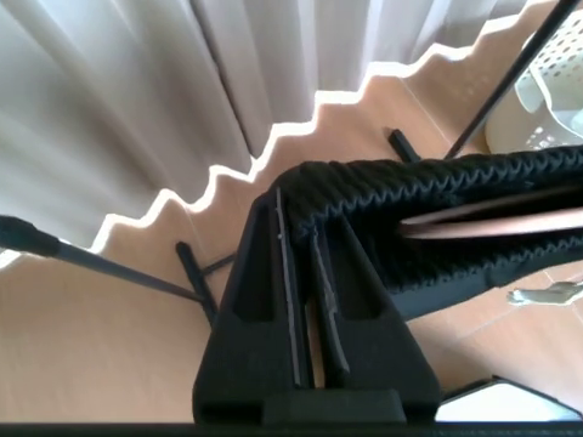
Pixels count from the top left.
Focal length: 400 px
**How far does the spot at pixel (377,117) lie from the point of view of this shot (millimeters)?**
Somewhere near 1289 mm.

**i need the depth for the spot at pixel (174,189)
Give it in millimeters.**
1197 mm, roughly.

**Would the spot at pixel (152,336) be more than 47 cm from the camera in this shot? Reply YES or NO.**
YES

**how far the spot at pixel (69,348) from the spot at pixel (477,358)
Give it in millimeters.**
Somewhere around 1187 mm.

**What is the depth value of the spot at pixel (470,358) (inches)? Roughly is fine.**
Roughly 44 in.

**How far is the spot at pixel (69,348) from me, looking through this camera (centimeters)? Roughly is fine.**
Roughly 114 cm.

